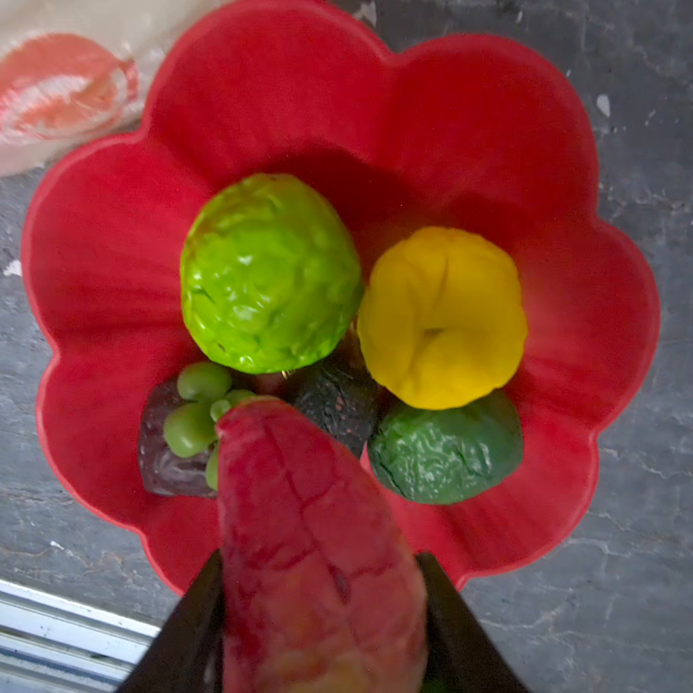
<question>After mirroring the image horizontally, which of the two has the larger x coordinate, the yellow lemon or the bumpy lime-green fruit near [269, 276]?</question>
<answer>The bumpy lime-green fruit</answer>
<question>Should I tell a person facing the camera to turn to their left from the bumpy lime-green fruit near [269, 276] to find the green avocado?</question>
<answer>Yes</answer>
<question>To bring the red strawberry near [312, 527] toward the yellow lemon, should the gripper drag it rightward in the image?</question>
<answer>Yes</answer>
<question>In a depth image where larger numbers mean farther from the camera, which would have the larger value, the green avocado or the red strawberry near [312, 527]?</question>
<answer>The green avocado</answer>
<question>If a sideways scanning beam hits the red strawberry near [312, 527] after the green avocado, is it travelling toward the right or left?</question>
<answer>Left</answer>
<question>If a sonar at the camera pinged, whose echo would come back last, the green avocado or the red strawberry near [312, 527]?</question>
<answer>The green avocado</answer>
